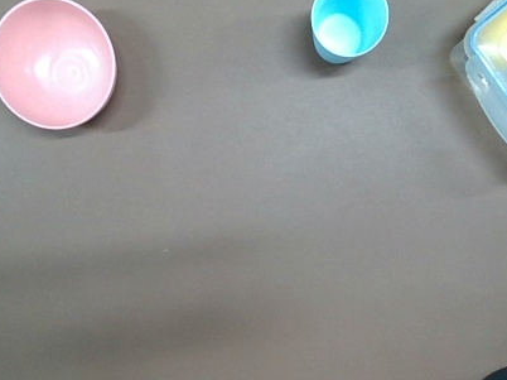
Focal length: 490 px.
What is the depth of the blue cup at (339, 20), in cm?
53.6
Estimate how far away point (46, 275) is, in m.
0.61
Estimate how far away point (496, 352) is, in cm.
62.2
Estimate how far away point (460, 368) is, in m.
0.63
